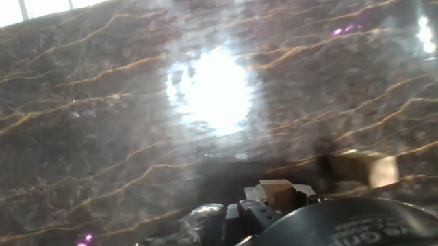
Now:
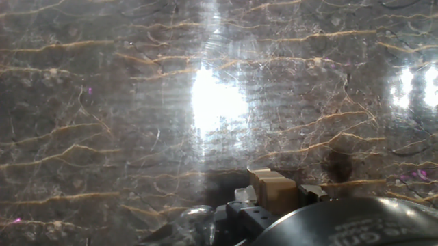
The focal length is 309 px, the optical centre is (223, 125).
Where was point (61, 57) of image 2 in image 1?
[120, 81]
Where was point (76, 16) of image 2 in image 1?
[127, 36]
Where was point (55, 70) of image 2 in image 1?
[118, 95]
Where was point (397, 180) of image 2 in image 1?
out of view
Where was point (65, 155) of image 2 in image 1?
[146, 178]
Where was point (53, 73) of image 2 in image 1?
[116, 99]
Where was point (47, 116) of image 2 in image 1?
[120, 143]
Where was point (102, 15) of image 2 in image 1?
[153, 30]
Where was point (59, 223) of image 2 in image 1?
out of view
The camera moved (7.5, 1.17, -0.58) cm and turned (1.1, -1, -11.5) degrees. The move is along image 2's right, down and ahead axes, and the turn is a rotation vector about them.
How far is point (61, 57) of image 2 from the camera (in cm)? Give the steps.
Same point in image 1: (120, 81)
Lens distortion: small
Without the rotation = (120, 81) rotated by (-1.1, 1, 11.5) degrees = (136, 68)
Disparity in x = 136 − 61 = 75 px
Pixels from centre = 136 − 223 = -87 px
Depth = (focal length × move right − pixels from centre × move ahead) / disparity = (309 × 7.5 − (-87) × (-0.58)) / 75 = (2317.5 − 50.46) / 75 = 2267.04 / 75 = 30.2 cm
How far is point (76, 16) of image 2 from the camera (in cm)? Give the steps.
Same point in image 1: (127, 36)
Lens distortion: small
Without the rotation = (127, 36) rotated by (-1.1, 1, 11.5) degrees = (152, 26)
Disparity in x = 152 − 76 = 76 px
Pixels from centre = 152 − 223 = -71 px
Depth = (focal length × move right − pixels from centre × move ahead) / disparity = (309 × 7.5 − (-71) × (-0.58)) / 76 = (2317.5 − 41.18) / 76 = 2276.32 / 76 = 30.0 cm
